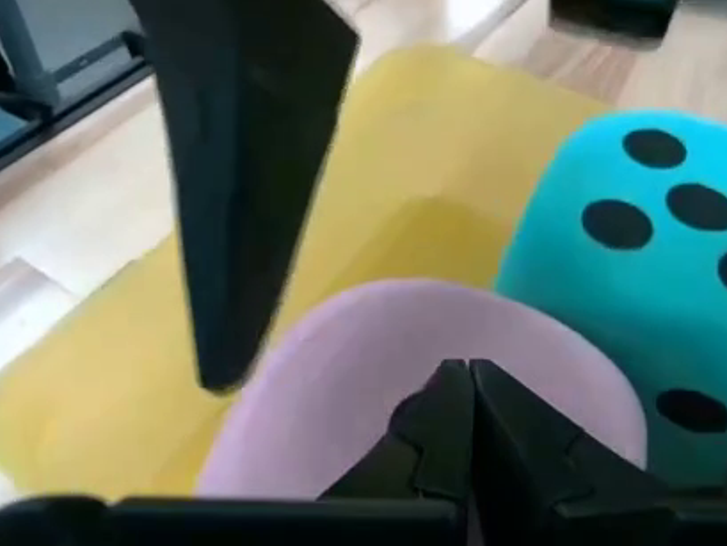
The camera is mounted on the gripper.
What's farther from the viewpoint: the pink die at [413, 361] or the spot at pixel [31, 273]? The spot at pixel [31, 273].
What's farther from the viewpoint: the spot at pixel [665, 401] or the spot at pixel [32, 406]? The spot at pixel [32, 406].
What's farther from the viewpoint: the spot at pixel [671, 258] or the spot at pixel [676, 41]? The spot at pixel [676, 41].
What's farther from the viewpoint: the spot at pixel [505, 303] or the spot at pixel [207, 153]? The spot at pixel [505, 303].
Kindly provide the distance between the pink die at [413, 361] and the spot at pixel [671, 258]. (Unit: centimetres) Roughly 6.5 cm.
Taking depth into account, what's the distance between the spot at pixel [31, 273] and the spot at pixel [32, 406], in centimetres? Roughly 6.5 cm.
